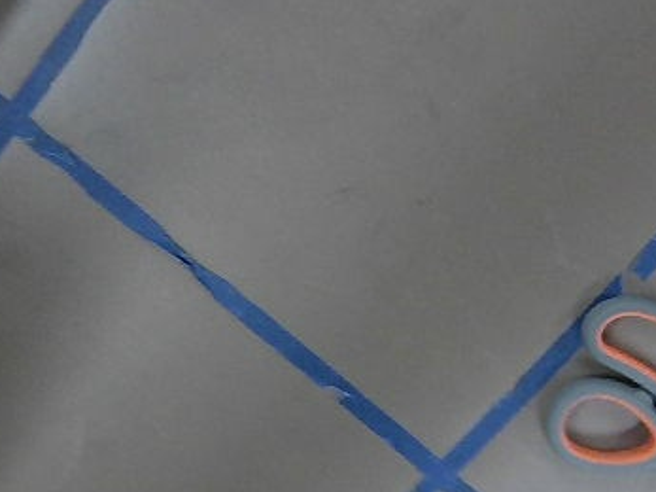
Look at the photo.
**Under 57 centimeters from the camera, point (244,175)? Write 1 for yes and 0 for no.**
1

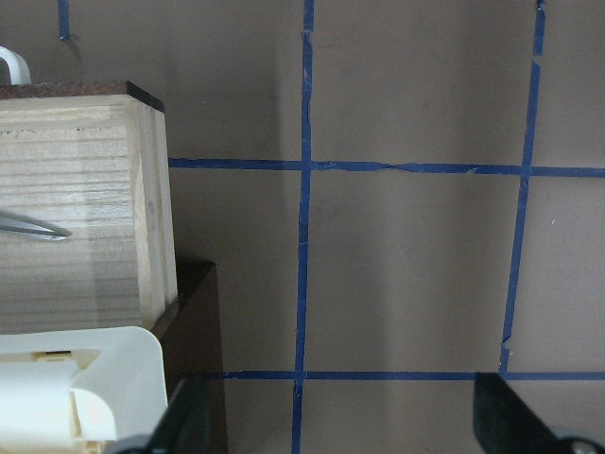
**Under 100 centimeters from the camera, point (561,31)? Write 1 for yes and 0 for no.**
1

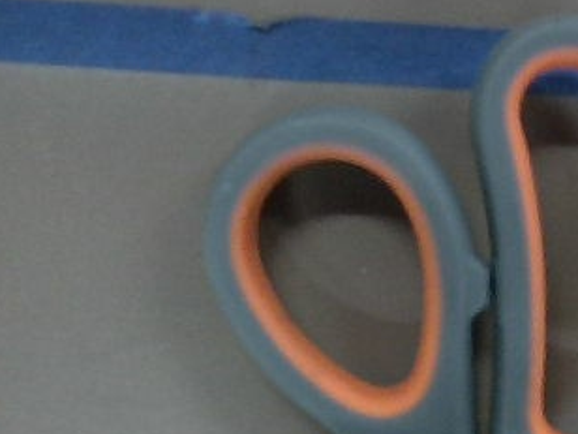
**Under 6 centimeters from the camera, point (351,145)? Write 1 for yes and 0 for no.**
0

